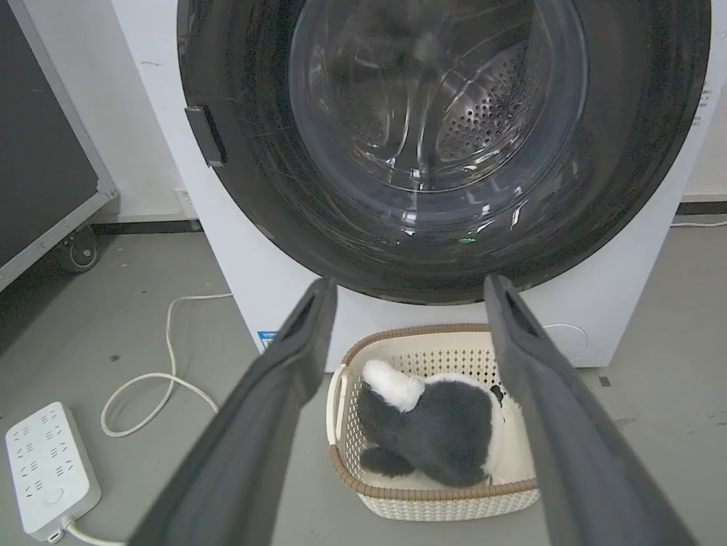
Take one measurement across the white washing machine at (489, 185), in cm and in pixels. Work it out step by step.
Real span ~ 58.8 cm
Opposite edges: (185, 185), (685, 185)
Apparent span = 685 - 185 = 500 px
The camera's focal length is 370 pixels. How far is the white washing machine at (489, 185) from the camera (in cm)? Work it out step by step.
Depth = focal length * real span / apparent span = 370 * 58.8 / 500 = 43.5 cm
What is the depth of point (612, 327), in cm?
58.1
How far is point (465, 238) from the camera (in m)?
0.454
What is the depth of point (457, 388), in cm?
51.6
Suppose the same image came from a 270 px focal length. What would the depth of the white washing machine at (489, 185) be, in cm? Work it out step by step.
Depth = focal length * real span / apparent span = 270 * 58.8 / 500 = 31.8 cm
